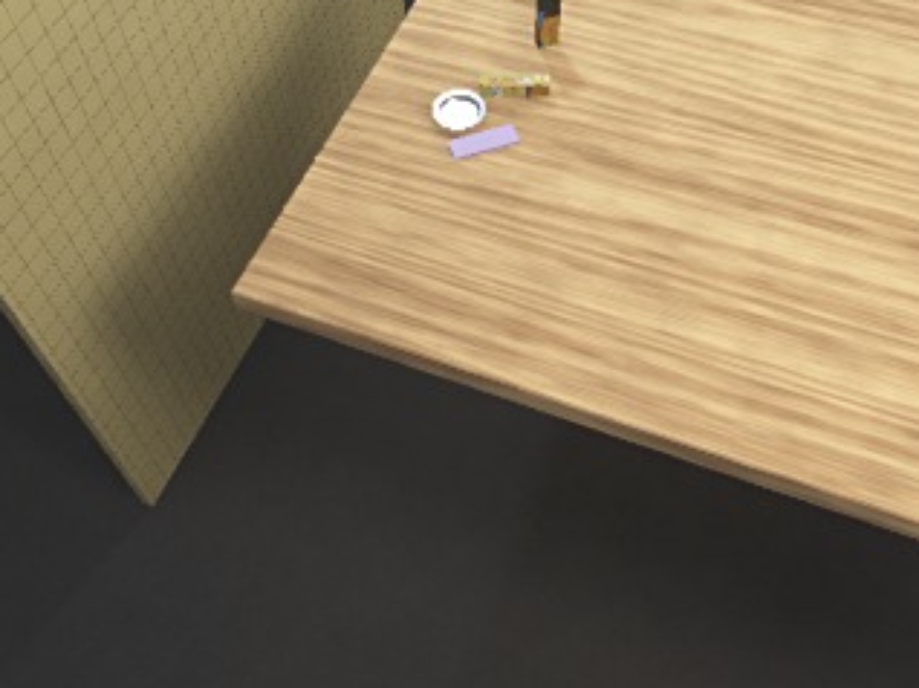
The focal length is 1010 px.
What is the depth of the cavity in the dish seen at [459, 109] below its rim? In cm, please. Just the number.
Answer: 0.6
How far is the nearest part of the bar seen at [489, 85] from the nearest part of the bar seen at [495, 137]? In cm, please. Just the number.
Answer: 4.3
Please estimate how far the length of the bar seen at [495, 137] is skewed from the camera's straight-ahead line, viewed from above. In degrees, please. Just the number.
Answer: 75
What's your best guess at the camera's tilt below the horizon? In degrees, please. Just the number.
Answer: 58
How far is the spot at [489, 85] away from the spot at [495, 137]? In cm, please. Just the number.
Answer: 6.4
